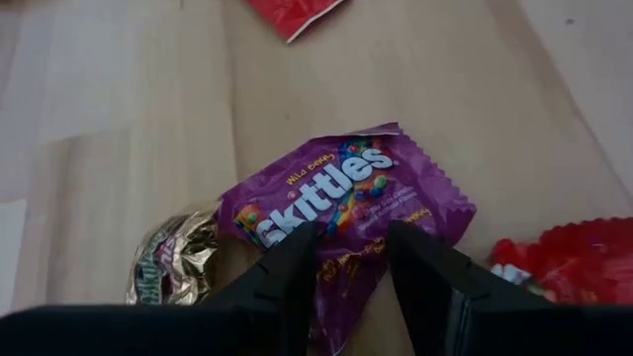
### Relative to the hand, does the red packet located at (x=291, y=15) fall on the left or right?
left

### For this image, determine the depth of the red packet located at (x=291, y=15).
14.8 centimeters

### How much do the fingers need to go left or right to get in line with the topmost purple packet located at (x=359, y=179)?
right 0.4 centimeters

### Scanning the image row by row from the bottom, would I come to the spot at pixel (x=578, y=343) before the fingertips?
yes

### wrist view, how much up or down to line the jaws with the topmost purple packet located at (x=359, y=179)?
up 1.8 centimeters

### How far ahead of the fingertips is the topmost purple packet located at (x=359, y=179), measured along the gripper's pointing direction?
0.9 centimeters

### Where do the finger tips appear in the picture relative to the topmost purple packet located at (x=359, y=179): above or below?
below

